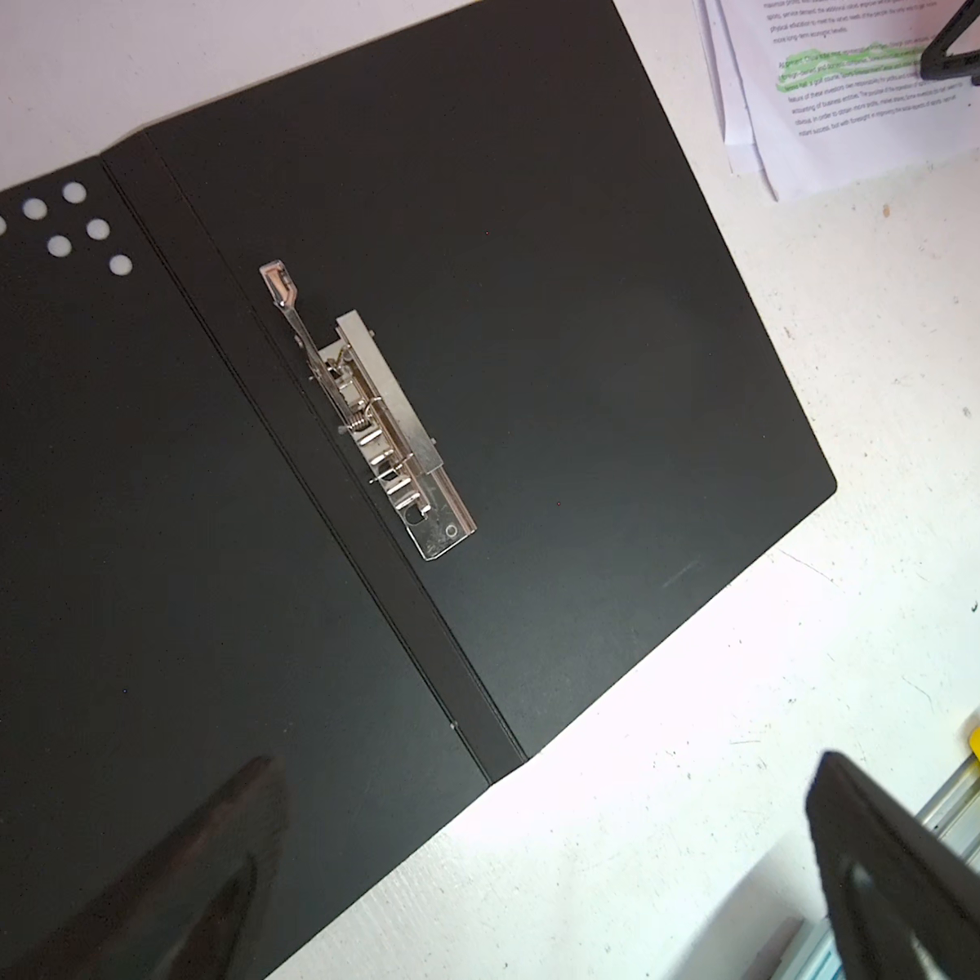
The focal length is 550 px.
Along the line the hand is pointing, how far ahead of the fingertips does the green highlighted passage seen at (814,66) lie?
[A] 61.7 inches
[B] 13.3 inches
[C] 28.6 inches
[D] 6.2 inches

B

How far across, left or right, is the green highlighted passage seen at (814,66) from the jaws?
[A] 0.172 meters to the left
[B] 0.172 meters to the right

B

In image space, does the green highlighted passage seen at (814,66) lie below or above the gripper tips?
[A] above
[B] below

A

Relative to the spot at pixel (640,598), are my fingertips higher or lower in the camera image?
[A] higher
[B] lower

B

